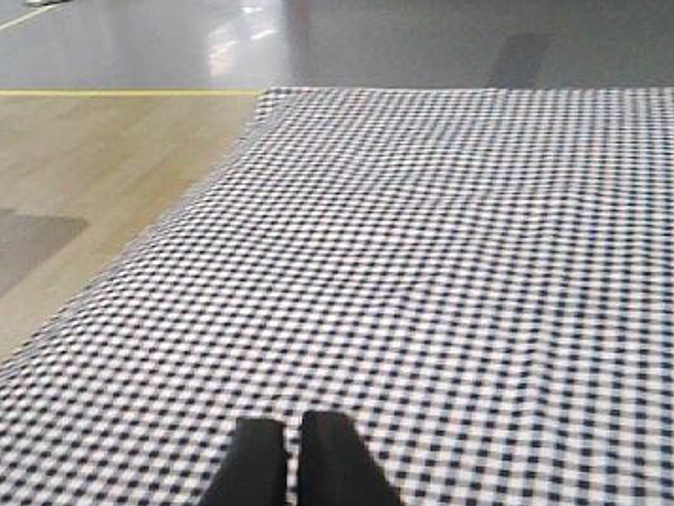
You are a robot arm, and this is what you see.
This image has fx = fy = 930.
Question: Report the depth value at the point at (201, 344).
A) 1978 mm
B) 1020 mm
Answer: B

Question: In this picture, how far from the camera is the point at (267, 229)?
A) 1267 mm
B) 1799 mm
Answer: A

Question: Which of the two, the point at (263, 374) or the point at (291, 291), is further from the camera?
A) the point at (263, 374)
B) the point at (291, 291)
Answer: B

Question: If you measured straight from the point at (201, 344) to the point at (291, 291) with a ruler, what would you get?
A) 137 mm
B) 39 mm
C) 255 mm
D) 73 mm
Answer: A

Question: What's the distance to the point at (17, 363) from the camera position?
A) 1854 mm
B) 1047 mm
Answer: B

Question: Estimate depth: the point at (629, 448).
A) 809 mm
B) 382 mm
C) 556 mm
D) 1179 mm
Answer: A

